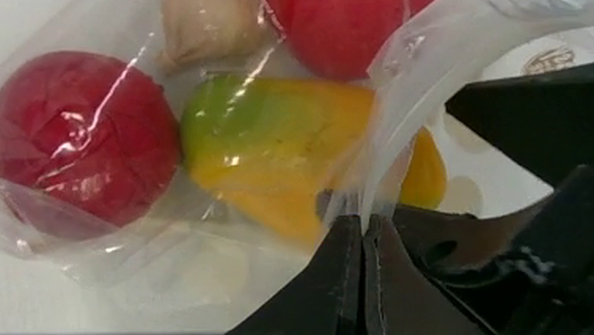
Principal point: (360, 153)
**Question:** position of the yellow-green mango wrt camera, x forward, y left, z up, units centimetres?
**Answer:** (23.2, 3.3, 0.3)

